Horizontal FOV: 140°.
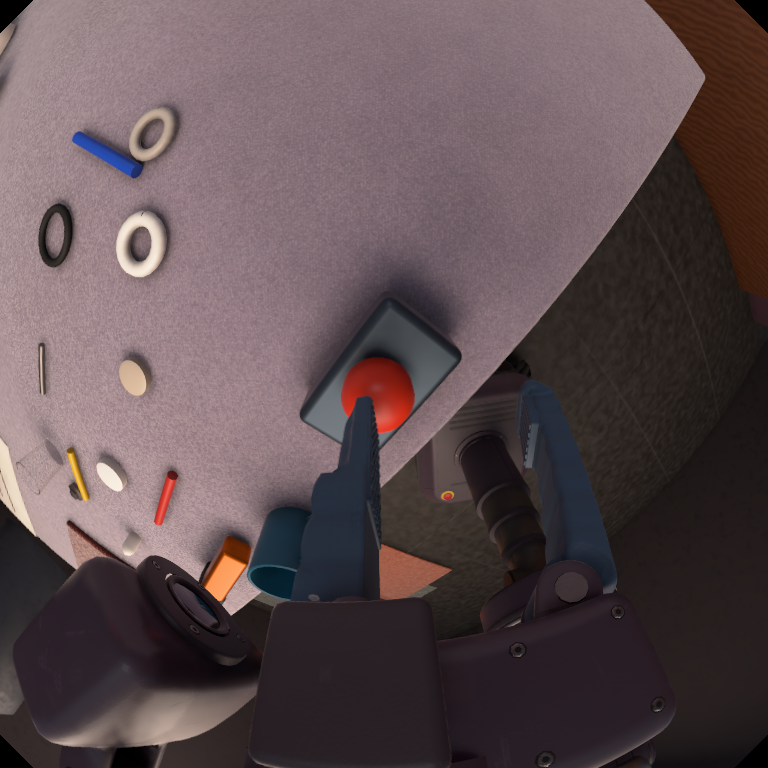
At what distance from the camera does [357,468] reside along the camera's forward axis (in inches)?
5.09

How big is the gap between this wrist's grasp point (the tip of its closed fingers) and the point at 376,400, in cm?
1.6

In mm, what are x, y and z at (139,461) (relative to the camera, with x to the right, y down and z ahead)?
(-345, 109, 339)

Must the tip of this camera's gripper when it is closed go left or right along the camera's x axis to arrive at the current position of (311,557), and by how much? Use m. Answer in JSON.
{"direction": "left", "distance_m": 0.019}

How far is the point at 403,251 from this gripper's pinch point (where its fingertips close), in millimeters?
145

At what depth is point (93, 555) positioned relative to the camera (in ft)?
1.479

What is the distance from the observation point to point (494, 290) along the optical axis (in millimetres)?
265

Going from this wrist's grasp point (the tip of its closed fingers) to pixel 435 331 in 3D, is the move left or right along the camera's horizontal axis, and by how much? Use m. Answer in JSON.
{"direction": "right", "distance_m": 0.044}

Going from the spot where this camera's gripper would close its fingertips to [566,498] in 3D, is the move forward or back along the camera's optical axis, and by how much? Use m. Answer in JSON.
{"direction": "back", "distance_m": 0.105}

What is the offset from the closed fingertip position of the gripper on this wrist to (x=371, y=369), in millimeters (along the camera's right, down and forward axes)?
(-4, -33, 18)

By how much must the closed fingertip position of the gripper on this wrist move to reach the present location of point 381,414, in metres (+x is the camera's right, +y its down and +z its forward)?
(0.003, -0.002, 0.014)

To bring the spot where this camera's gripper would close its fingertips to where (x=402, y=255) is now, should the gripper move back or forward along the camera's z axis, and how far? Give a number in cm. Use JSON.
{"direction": "forward", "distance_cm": 4.9}

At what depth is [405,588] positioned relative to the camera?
5.490ft

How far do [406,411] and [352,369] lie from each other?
0.168ft

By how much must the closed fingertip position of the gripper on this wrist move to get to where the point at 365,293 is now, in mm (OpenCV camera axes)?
(-11, -101, 62)

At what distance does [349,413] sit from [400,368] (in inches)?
1.97

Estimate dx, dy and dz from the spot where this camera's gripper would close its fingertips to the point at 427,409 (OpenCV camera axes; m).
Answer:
(0.049, 0.003, 0.112)

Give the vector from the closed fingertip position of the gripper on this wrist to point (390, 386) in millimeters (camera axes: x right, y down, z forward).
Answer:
(9, -21, 12)

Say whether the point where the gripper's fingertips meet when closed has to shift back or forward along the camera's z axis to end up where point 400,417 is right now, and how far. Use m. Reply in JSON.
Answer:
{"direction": "forward", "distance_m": 0.020}

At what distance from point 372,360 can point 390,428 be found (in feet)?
0.170
